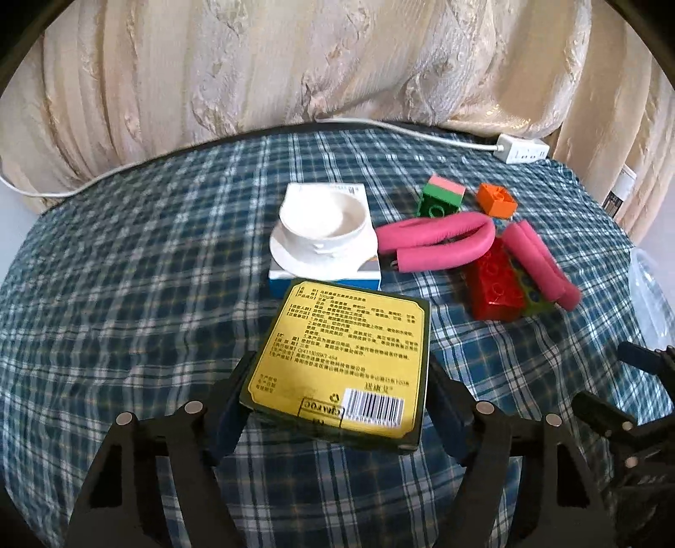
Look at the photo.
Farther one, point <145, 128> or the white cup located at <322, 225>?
point <145, 128>
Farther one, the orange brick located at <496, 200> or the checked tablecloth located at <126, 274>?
the orange brick
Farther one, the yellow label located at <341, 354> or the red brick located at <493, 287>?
the red brick
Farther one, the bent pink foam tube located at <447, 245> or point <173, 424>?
the bent pink foam tube located at <447, 245>
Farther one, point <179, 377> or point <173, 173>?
point <173, 173>
